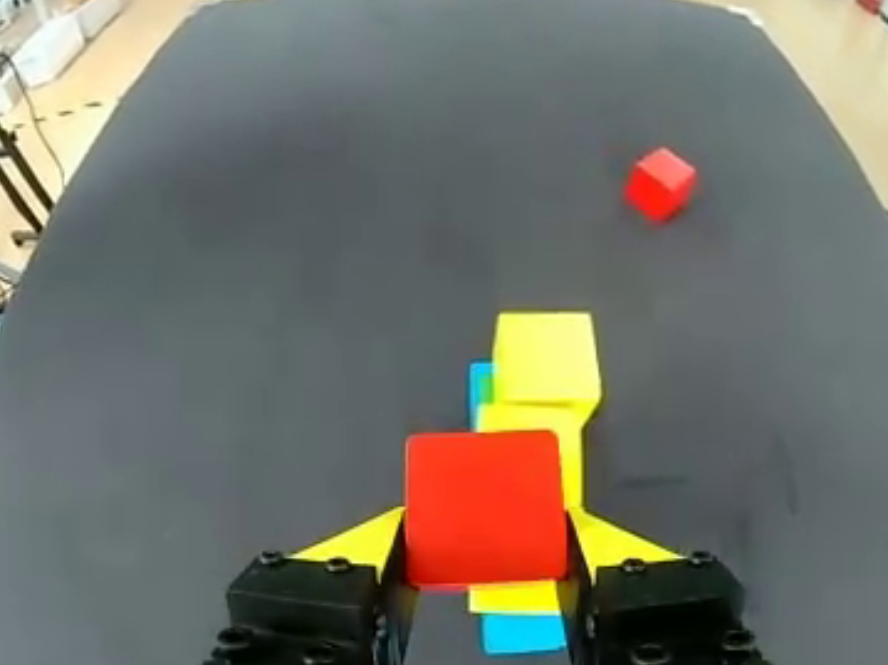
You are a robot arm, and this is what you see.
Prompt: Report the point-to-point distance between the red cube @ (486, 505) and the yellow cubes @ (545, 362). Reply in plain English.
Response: Roughly 6.3 centimeters in a straight line.

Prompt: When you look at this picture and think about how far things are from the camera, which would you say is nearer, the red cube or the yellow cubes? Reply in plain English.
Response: It looks like the red cube is nearer.

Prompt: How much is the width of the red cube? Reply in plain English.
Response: I'd say 3.3 centimeters.

